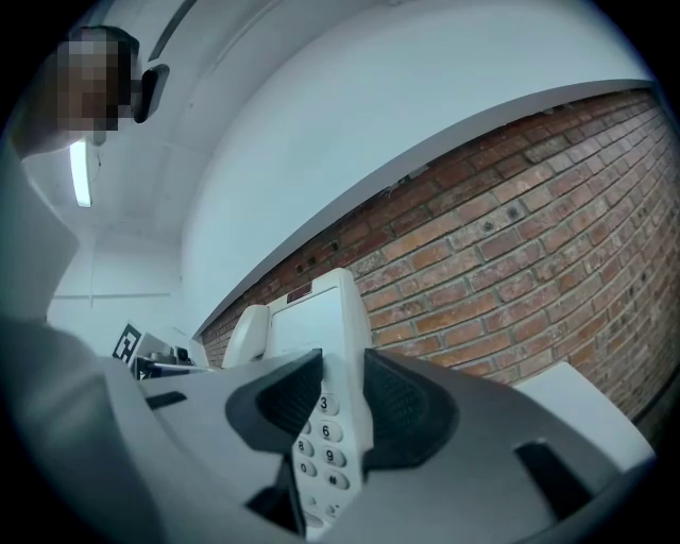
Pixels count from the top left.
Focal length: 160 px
Operator: From where this photo was taken, how far away is point (x=330, y=374)? No need to be exact.
Robot: 4 in
Operator: Depth estimate for point (x=203, y=265), please. No need to be exact.
Robot: 43 in
Operator: please estimate depth for point (x=244, y=141)
No need to be exact.
Robot: 31 in
Operator: Could you tell me how far apart point (x=406, y=163) and point (x=349, y=337) really are? No need to be exact.
Robot: 17 in
Operator: Please determine how far apart point (x=330, y=374) and point (x=244, y=141) are. No need to be exact.
Robot: 51 in
